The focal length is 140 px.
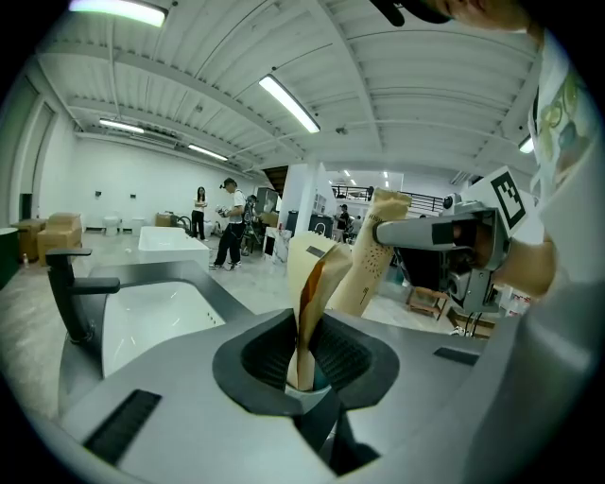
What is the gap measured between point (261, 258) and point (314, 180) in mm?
2503

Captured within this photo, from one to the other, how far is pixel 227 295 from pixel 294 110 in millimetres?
2473

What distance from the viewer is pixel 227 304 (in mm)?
403

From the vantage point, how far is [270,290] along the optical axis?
2.169 metres

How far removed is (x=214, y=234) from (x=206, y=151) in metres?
3.096

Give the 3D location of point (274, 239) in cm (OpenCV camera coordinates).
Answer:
(-68.9, -3.9, 342.1)

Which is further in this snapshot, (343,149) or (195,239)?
(343,149)

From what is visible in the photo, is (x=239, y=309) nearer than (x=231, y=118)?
Yes

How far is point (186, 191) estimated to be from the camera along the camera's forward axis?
13.347 feet

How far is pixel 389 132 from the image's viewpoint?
6.861ft

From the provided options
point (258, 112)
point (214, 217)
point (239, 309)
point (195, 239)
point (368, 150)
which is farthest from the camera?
point (214, 217)

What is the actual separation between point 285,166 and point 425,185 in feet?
23.231

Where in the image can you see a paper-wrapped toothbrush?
[309,293]

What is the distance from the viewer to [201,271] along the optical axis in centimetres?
55.5

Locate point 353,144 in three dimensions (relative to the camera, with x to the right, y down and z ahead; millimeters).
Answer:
(1160, -2261, 2860)

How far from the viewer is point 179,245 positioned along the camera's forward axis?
1395 mm

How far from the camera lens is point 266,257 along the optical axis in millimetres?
3605

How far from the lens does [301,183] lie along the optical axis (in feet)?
14.320
